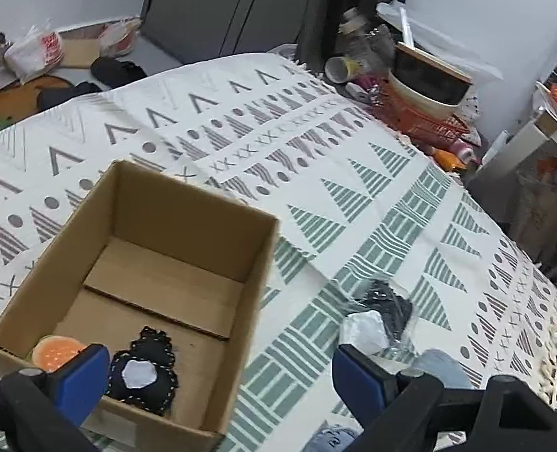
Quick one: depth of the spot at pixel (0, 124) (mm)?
Somewhere near 992 millimeters.
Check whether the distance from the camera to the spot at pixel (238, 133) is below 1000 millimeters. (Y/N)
Y
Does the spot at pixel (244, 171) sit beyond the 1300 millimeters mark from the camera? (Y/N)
N
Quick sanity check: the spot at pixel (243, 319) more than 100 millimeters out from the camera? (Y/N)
Y
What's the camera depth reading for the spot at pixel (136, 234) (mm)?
Close to 396 millimeters.
